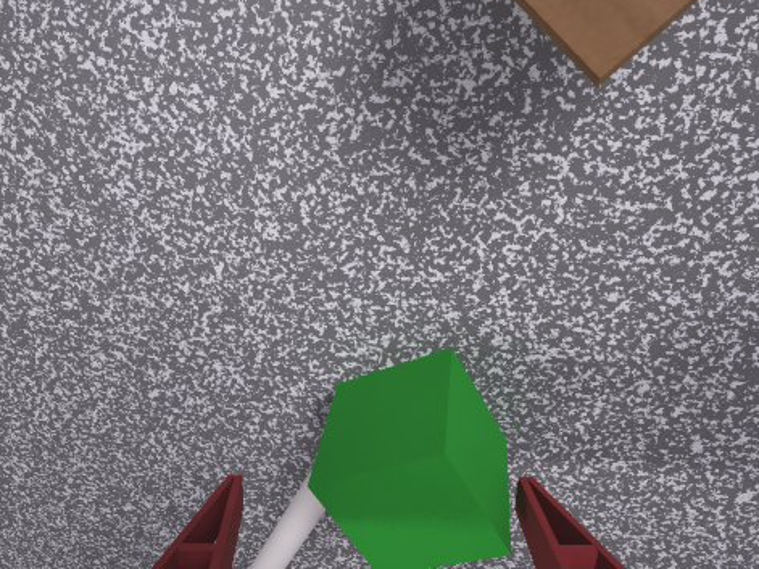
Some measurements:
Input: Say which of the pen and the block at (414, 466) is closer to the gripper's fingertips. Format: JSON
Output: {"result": "block"}
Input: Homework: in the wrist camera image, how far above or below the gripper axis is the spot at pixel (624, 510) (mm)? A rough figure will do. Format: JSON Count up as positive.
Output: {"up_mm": -16}
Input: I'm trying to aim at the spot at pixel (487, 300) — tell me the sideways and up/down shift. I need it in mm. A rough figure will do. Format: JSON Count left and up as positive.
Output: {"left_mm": -22, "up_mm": 42}
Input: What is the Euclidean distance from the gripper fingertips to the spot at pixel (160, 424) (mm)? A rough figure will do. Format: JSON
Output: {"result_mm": 69}
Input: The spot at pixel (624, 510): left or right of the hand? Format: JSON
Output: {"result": "right"}
